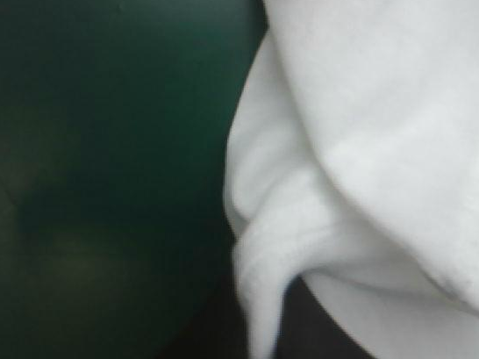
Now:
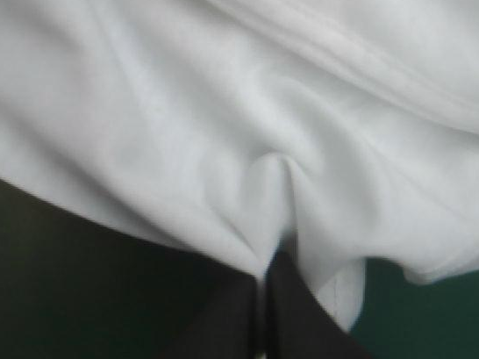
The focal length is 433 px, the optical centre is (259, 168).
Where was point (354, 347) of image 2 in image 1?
on the gripper
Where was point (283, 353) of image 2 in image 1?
on the gripper
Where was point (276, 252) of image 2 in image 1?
moved
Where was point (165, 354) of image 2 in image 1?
on the gripper
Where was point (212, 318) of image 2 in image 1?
on the gripper
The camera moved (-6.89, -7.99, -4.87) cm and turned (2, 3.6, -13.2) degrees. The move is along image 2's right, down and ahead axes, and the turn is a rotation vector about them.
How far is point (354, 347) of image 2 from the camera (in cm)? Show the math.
In image 1: it moves with the camera, so can't triangulate
Estimated depth: about 7.4 cm
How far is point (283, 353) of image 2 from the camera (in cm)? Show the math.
In image 1: it moves with the camera, so can't triangulate
Estimated depth: about 7.2 cm
